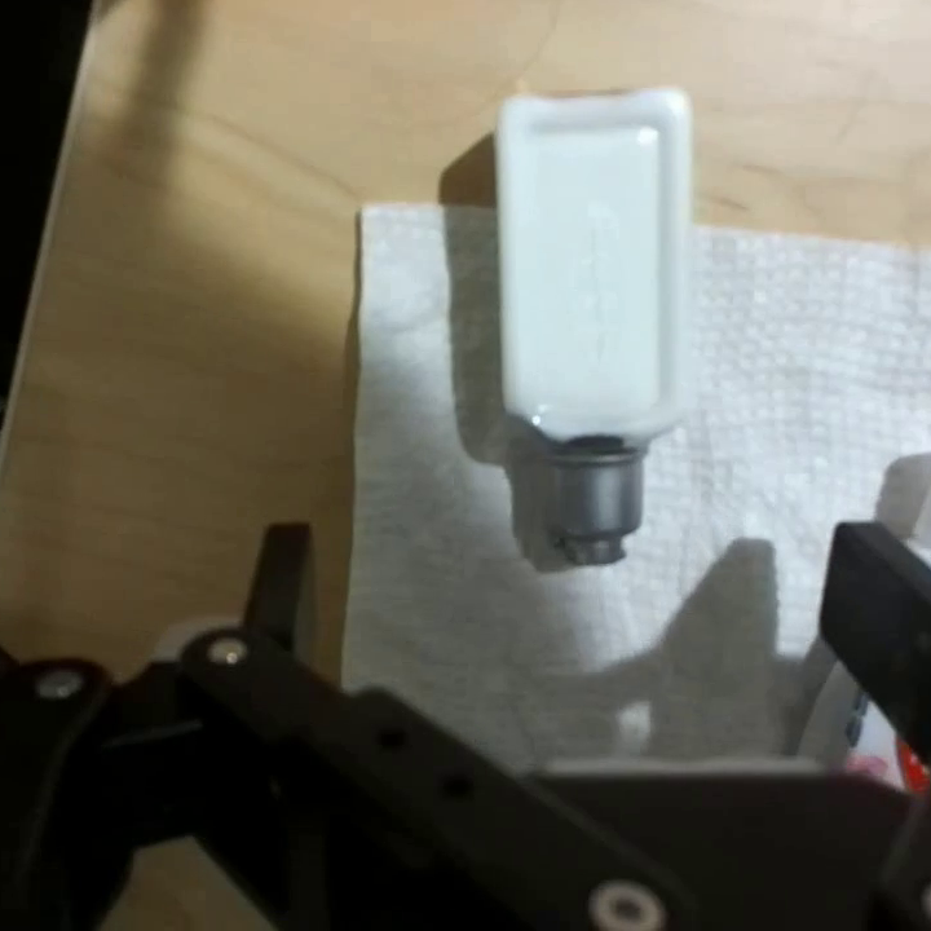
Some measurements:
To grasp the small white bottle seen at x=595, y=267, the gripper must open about 3.1 cm.
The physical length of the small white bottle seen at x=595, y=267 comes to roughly 7.9 cm.
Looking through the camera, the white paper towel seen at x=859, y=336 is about 17.4 cm away.
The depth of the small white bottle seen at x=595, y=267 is 15.5 cm.
